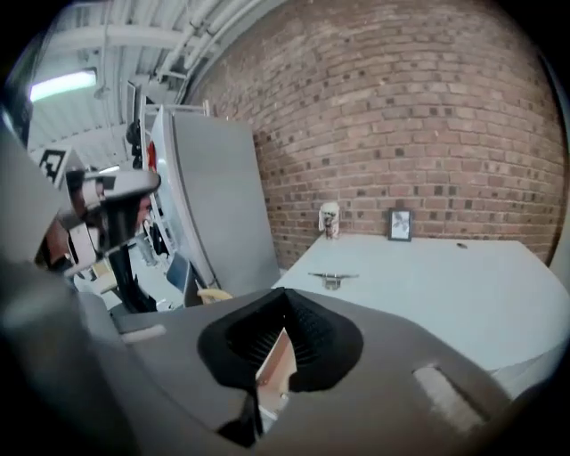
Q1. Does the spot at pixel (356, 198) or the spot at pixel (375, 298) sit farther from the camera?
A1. The spot at pixel (356, 198)

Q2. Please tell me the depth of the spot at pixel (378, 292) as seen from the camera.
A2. 0.309 m

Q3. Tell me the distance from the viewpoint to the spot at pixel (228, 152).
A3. 0.628 m

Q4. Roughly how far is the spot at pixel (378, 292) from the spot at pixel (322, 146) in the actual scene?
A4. 0.665 m

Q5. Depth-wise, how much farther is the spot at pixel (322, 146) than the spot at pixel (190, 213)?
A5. 0.116 m

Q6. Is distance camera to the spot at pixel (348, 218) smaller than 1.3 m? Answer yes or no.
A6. Yes

